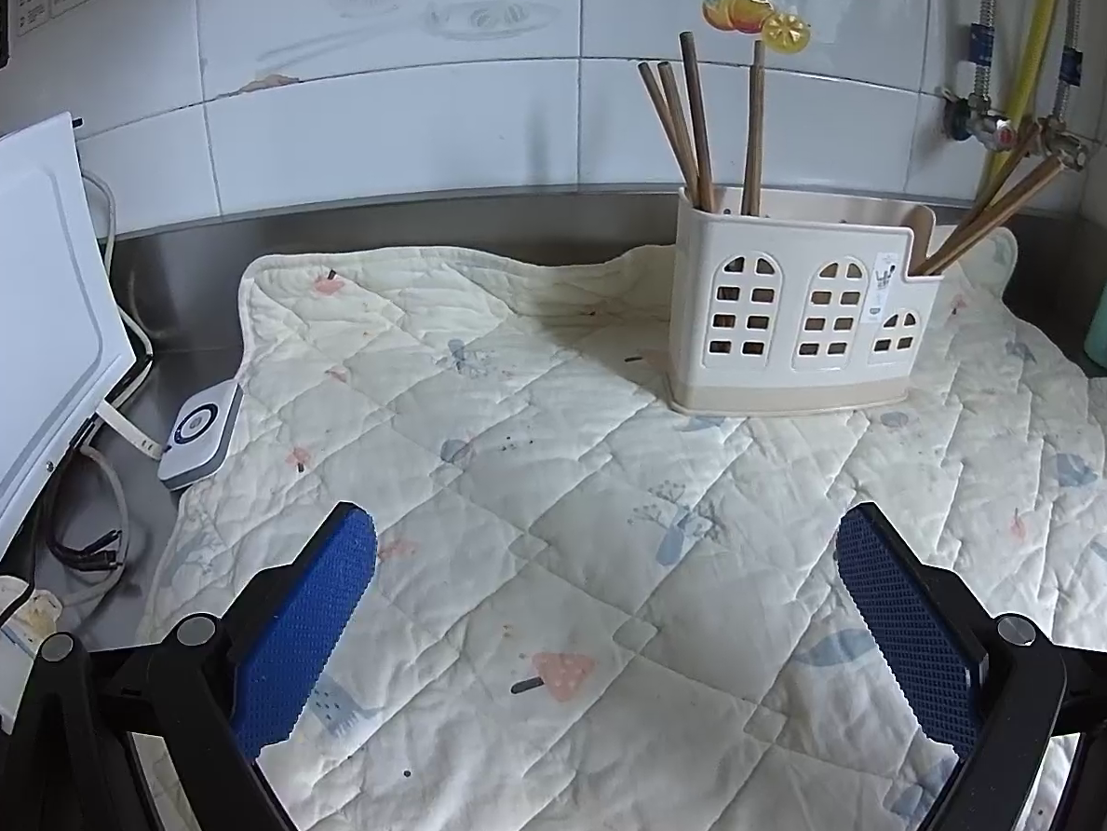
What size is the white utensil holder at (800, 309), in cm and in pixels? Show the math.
Actual span ≈ 15.7 cm
Edges: (799, 413), (811, 193)
Span in the image = √((811 − 799)² + (413 − 193)²) = 220 px
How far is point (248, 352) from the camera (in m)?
0.434
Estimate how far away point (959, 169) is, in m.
0.512
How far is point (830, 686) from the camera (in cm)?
21.5
